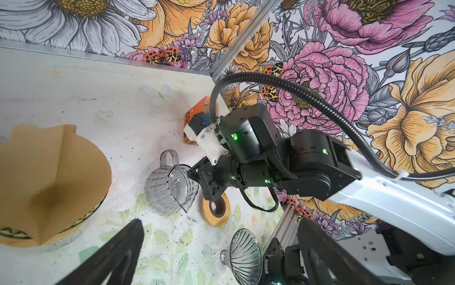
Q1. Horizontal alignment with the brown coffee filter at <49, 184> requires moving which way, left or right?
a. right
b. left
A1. b

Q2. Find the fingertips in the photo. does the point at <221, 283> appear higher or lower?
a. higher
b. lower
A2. b

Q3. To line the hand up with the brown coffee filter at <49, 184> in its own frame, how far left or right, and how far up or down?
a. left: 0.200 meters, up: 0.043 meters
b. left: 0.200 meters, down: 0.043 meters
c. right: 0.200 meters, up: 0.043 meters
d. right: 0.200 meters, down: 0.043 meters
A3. b

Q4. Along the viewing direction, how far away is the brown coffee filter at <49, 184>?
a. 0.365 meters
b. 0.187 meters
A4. b

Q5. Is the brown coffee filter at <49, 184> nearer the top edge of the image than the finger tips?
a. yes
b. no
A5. a

